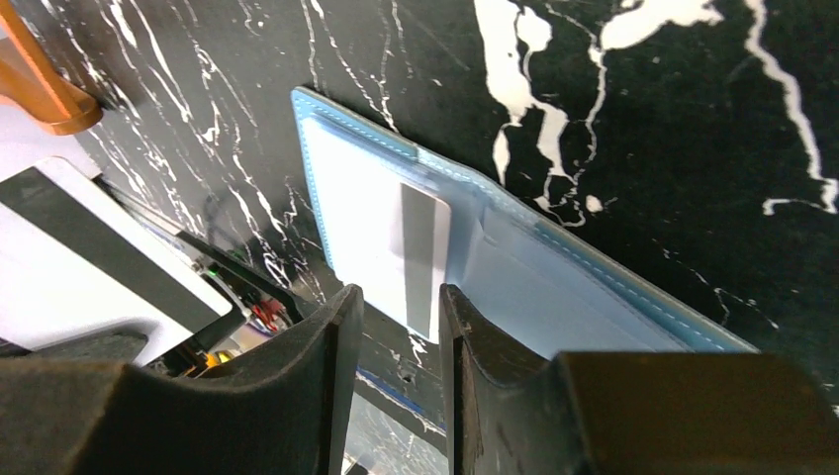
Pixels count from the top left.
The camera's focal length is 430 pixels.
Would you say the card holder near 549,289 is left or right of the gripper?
right
